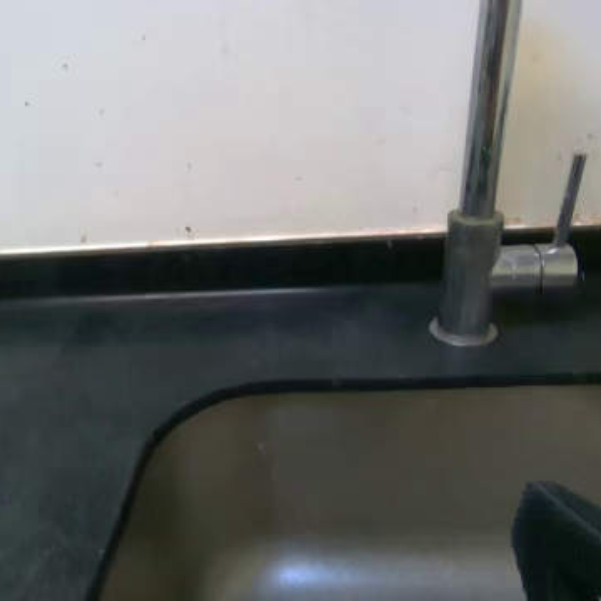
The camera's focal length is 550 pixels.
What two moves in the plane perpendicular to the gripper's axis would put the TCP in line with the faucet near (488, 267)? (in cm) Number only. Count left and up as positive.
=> [-16.2, -8.2]
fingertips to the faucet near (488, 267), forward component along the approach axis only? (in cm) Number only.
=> 28.4
